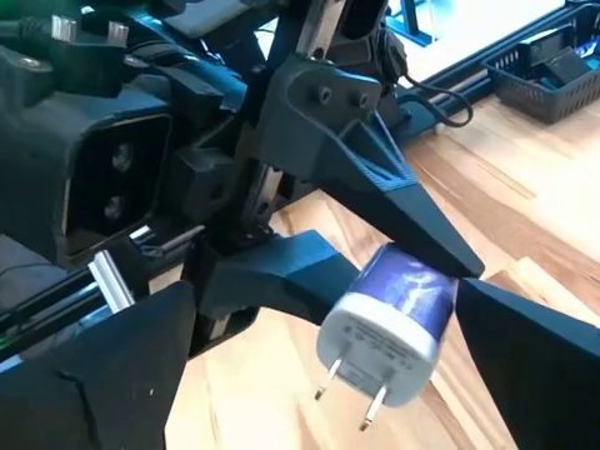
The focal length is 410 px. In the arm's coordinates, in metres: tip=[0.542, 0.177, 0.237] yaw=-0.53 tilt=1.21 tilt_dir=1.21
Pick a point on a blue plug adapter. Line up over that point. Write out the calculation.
Blue plug adapter: at (388, 318)
Going straight down, the gripper lands at: (336, 295)
Error right in the picture ≈ 0.011 m
Error up in the picture ≈ -0.010 m
Picture right, in the arm's axes = (cos(yaw), sin(yaw)) = (cos(-0.53), sin(-0.53)) = (0.863, -0.506)
Picture up, in the arm's axes = (-sin(yaw), cos(yaw)) = (0.506, 0.863)
Move = error right · picture right + error up · picture up = 0.011 · (0.863, -0.506) + (-0.010) · (0.506, 0.863) = (0.004, -0.014) m
New position = tip + move = (0.542, 0.177) + (0.004, -0.014) = (0.546, 0.163) m
Distance to move = √(0.004² + (-0.014)²) = 0.015 m
Lined up before the move (within 0.02 m)? 0.015 < 0.02, so yes
